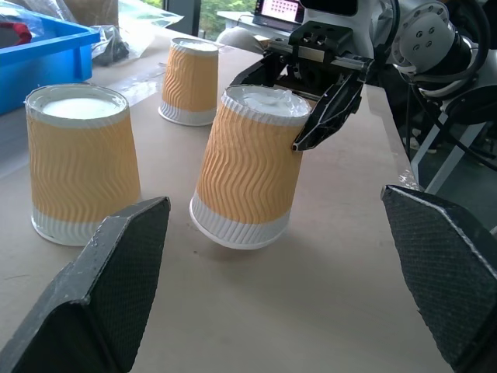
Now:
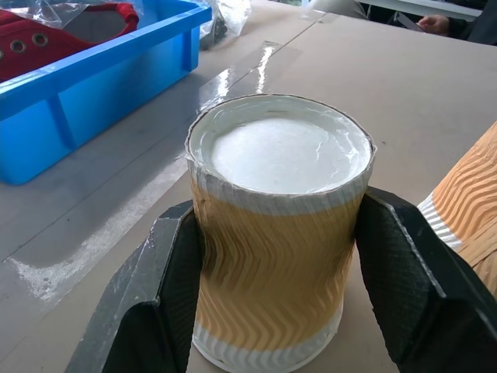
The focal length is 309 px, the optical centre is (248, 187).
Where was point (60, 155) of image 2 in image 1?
out of view
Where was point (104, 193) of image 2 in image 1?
out of view
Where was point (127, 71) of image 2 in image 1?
[19, 72]
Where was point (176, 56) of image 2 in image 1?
[69, 67]
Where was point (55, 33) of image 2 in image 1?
out of view
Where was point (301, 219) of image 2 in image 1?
[67, 128]
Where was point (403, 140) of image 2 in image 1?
hidden
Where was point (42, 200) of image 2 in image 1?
out of view
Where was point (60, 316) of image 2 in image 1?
out of view
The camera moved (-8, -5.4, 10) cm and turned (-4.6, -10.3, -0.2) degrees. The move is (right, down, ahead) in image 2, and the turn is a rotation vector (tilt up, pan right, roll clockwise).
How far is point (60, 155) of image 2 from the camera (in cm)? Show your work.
Match in image 1: out of view, so can't triangulate
Depth ≈ 19.9 cm
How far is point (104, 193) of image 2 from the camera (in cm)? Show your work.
Match in image 1: out of view, so can't triangulate
Depth ≈ 18.6 cm
